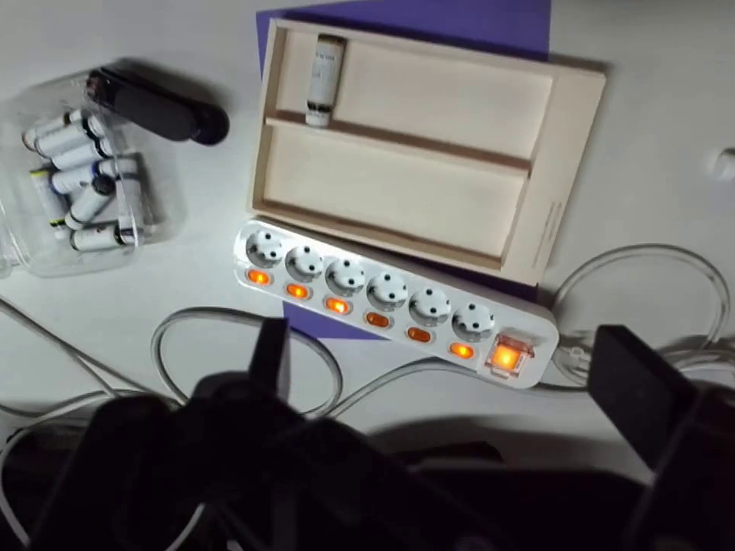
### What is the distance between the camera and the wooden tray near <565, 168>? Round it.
Looks like 50 cm.

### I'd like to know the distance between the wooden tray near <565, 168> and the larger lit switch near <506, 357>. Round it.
They're about 18 cm apart.

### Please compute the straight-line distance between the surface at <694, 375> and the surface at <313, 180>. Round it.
Best guess: 40 cm.

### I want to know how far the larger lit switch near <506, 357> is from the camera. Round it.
52 cm.

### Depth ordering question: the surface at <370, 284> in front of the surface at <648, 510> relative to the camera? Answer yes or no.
no

